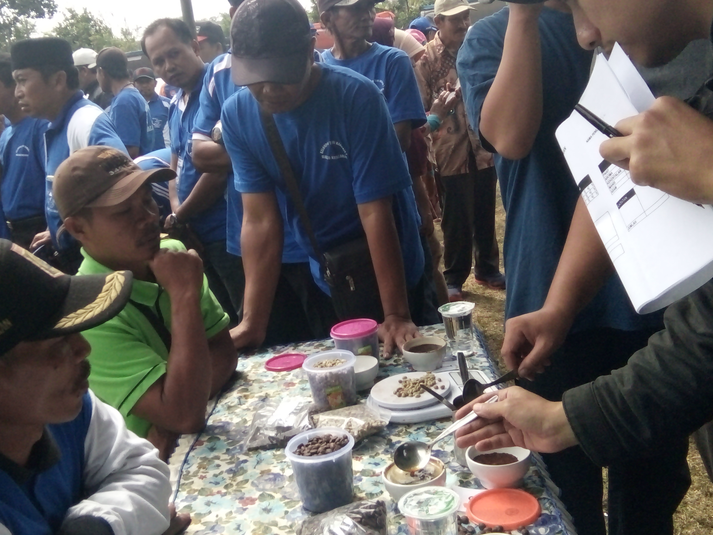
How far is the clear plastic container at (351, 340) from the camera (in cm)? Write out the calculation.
Edge pixels: (331, 337), (378, 337)
Real size ≈ 14.8 cm
Size in pixels = 378 - 331 = 47 px
Focal length ≈ 700 px
Depth = focal length · real size / size in pixels = 700 · 14.8 / 47 = 220.4 cm
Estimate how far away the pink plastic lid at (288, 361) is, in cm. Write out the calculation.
Edge pixels: (265, 363), (304, 360)
Real size ≈ 13.1 cm
Size in pixels = √((304 - 265)² + (363 - 360)²) = 39 px
Depth = focal length · real size / size in pixels = 700 · 13.1 / 39 = 235.1 cm
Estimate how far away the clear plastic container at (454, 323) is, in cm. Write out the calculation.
Edge pixels: (454, 301), (454, 345)
Real size ≈ 13.5 cm
Size in pixels = 345 - 301 = 44 px
Depth = focal length · real size / size in pixels = 700 · 13.5 / 44 = 214.8 cm
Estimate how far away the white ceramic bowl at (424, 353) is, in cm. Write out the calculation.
Edge pixels: (402, 351), (445, 351)
Real size ≈ 12.4 cm
Size in pixels = 445 - 402 = 43 px
Depth = focal length · real size / size in pixels = 700 · 12.4 / 43 = 201.9 cm
